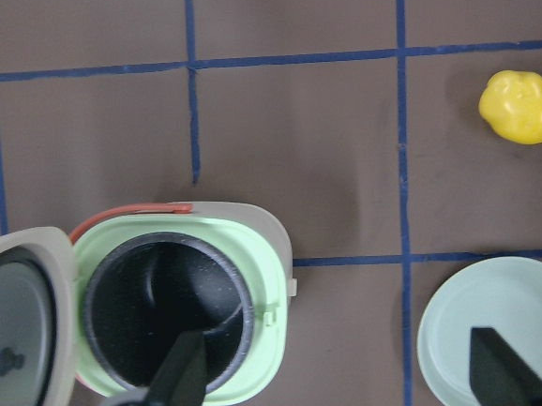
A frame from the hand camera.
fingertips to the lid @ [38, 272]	0.281 m
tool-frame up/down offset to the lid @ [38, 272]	down by 0.029 m
